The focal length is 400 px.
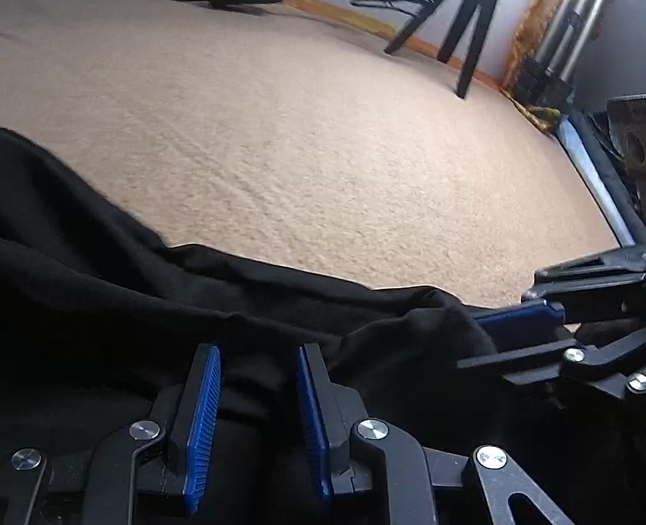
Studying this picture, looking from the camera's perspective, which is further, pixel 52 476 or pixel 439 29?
pixel 439 29

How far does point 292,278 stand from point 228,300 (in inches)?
0.99

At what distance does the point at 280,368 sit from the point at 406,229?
11.0 centimetres

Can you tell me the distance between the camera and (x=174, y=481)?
6.3 centimetres

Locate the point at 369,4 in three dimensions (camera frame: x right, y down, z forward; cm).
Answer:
(6.7, -29.9, 39.2)

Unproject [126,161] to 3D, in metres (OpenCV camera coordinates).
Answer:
(-0.088, -0.046, 0.159)

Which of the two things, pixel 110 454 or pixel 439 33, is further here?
pixel 439 33

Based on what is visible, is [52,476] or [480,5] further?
[480,5]

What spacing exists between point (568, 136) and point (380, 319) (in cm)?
45.0

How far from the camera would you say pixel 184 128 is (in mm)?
187

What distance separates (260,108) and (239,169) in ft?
0.195

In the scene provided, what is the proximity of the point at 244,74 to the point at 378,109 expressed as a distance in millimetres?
98

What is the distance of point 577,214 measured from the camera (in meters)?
0.335

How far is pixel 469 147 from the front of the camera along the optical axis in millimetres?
300

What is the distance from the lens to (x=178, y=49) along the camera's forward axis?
231 millimetres

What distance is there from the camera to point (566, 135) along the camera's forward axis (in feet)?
1.410

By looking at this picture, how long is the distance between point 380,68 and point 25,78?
0.279 m

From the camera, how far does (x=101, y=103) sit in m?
0.174

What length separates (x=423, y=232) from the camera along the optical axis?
0.686ft

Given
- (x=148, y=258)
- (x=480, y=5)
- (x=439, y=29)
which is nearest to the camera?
(x=148, y=258)

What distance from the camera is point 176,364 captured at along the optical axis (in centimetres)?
11.8

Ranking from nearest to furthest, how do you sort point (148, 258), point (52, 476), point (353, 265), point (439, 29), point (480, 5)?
point (52, 476) < point (148, 258) < point (353, 265) < point (480, 5) < point (439, 29)

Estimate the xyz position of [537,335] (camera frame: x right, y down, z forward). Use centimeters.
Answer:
(8.2, 2.7, 13.2)
